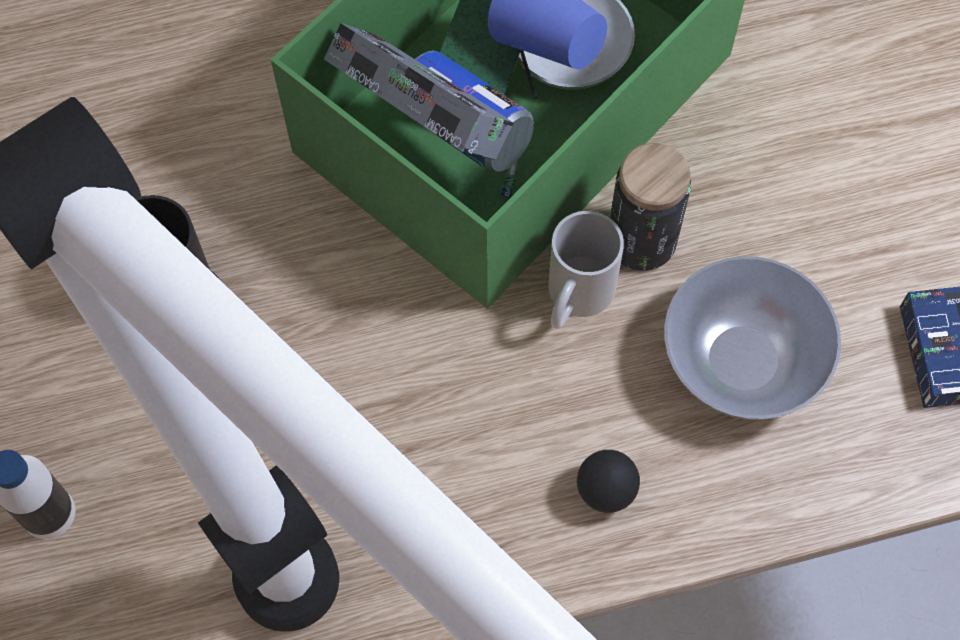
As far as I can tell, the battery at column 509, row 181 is 1.54 metres from the camera.
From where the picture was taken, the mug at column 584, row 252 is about 1.51 metres away.
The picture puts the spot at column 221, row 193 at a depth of 1.55 metres.
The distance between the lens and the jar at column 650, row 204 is 1.39 metres.
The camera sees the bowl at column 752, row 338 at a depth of 1.48 metres.
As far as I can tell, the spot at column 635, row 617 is 2.29 metres from the camera.
